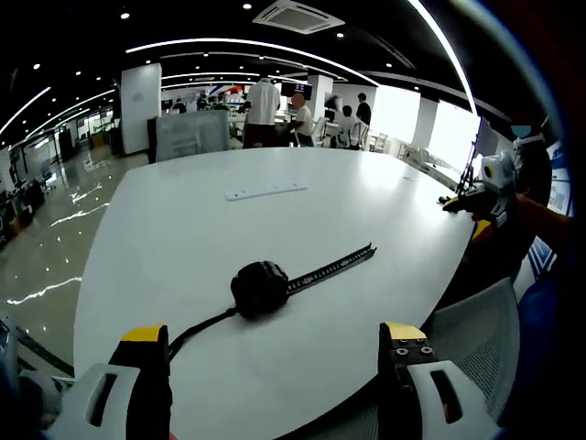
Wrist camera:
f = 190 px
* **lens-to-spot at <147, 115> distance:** 335.3 cm
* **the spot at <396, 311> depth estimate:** 30.0 cm
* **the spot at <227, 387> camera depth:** 19.2 cm
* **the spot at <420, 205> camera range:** 68.5 cm
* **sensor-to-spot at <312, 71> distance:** 431.1 cm
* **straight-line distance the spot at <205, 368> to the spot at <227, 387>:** 4.1 cm
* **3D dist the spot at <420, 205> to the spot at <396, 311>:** 60.4 cm
